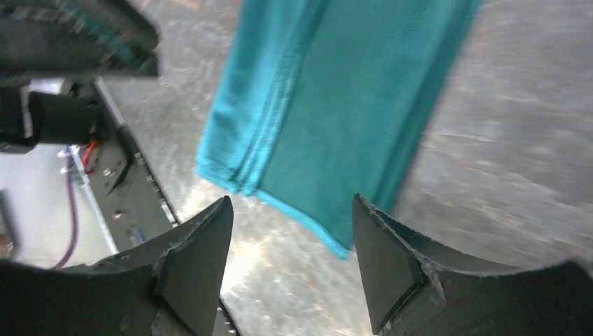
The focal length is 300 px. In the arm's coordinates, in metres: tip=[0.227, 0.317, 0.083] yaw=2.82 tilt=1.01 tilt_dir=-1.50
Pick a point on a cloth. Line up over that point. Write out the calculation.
Cloth: at (338, 63)
Spot straight below the gripper: (344, 194)
Gap right in the image ≈ -0.004 m
Gap up in the image ≈ 0.092 m
Image right, in the arm's axes = (cos(yaw), sin(yaw)) = (cos(2.82), sin(2.82)) = (-0.949, 0.316)
Image up, in the arm's axes = (-sin(yaw), cos(yaw)) = (-0.316, -0.949)
Move = gap right · image right + gap up · image up = -0.004 · (-0.949, 0.316) + 0.092 · (-0.316, -0.949) = (-0.025, -0.089) m
New position = tip + move = (0.227, 0.317) + (-0.025, -0.089) = (0.202, 0.228) m
Distance to move = √((-0.025)² + (-0.089)²) = 0.092 m
Lined up already (within 0.02 m)? 0.092 ≥ 0.02, so no
